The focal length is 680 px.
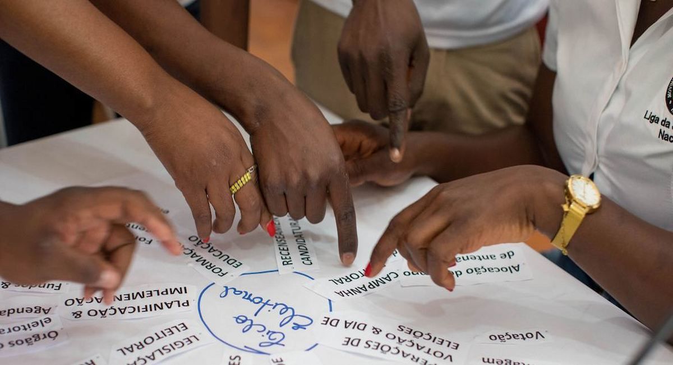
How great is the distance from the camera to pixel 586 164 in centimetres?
97

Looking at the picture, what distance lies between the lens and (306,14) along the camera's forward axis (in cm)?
138

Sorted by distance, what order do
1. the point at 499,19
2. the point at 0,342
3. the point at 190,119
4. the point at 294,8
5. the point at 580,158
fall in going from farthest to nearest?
the point at 294,8
the point at 499,19
the point at 580,158
the point at 190,119
the point at 0,342

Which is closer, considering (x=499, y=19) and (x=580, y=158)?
(x=580, y=158)

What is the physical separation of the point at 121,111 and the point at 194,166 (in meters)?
0.11

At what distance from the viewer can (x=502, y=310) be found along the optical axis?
82cm

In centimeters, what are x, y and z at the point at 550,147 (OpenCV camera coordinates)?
(36, -6, 114)

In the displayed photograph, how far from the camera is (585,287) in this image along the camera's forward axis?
0.86 metres

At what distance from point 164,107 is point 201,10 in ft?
1.72

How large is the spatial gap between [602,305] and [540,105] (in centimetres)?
43

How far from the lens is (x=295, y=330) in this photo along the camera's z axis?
0.76 meters

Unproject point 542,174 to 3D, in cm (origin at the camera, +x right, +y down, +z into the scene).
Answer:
(25, -1, 83)

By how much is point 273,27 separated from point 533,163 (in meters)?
2.62

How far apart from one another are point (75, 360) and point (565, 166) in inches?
30.4

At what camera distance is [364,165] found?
1023 mm

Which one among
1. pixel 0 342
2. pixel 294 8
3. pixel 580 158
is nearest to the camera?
pixel 0 342

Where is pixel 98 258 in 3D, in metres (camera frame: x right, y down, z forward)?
(-0.23, 0.07, 0.65)

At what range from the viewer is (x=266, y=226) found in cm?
91

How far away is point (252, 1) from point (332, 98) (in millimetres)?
2727

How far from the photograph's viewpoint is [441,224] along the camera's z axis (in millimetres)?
800

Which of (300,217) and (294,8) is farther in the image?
(294,8)

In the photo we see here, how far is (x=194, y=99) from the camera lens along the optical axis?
2.80ft

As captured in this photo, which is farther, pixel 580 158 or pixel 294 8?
pixel 294 8
